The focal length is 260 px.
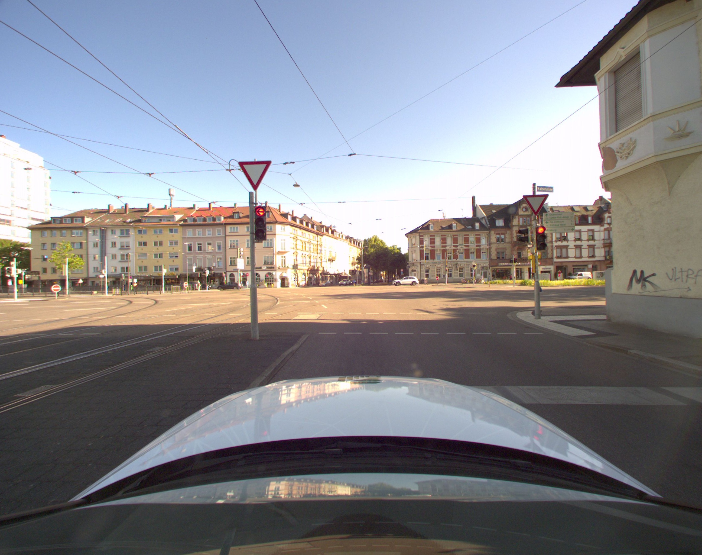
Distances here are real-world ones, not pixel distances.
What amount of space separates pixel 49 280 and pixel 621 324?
3618 inches

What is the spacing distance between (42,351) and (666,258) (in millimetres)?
13969

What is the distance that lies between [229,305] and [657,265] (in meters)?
16.9

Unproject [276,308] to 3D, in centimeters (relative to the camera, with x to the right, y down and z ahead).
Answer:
(-376, 154, 1249)

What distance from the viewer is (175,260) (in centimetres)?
5843

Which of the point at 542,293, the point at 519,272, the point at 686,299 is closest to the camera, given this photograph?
the point at 686,299

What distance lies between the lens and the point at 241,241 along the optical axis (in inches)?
2291

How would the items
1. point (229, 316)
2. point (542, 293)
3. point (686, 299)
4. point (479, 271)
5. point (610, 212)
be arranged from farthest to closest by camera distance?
1. point (479, 271)
2. point (542, 293)
3. point (229, 316)
4. point (610, 212)
5. point (686, 299)

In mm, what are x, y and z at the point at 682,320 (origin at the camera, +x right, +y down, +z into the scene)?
(7323, 987, 5884)

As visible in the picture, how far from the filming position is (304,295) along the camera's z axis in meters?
23.0

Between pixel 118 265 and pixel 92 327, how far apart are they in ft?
220

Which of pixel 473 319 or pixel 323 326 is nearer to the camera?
pixel 323 326

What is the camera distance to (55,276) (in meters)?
58.8

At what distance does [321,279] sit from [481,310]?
66.4 meters

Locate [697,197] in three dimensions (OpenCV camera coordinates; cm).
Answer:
(732, -166, 563)

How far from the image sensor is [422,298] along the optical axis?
17.3m

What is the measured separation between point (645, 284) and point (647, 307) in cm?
57

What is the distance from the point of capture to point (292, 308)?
485 inches

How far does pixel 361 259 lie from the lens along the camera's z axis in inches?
2435

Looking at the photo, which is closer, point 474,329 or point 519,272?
point 474,329

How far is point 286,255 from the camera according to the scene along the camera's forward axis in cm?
5906

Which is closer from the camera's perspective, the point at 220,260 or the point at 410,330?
the point at 410,330

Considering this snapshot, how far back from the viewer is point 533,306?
41.3 ft
